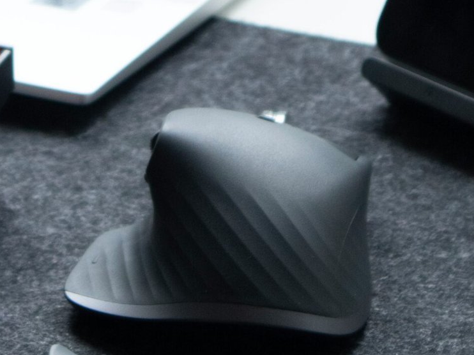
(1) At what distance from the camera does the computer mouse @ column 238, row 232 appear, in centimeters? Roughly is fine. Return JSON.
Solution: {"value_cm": 57}
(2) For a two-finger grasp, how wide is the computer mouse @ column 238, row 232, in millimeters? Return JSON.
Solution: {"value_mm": 79}
